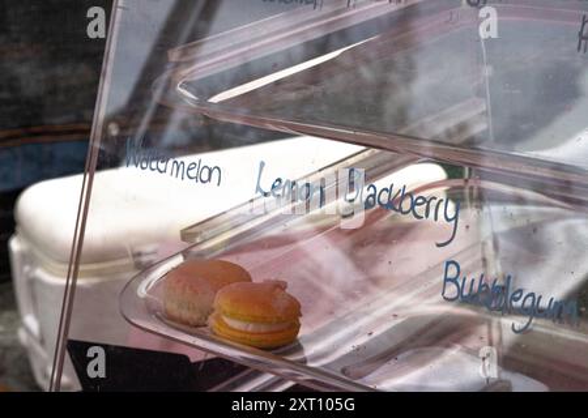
As far as I can tell, the macaron filling is 75.5 cm from the camera.
Seen from the camera, the pale macaron at <197, 289> lies at a depth of 78.4 cm.
The range from the camera to the macaron at <256, 314> is 75.5 cm.
The scene depth at the macaron shell at <254, 337> is 75.4 cm.
Measured from the camera, the surface at <228, 264> is 79.7 cm away.
The distance from the camera to the surface at <278, 69> is 79.6 cm.
The scene depth at the surface at <171, 153> is 82.1 cm.
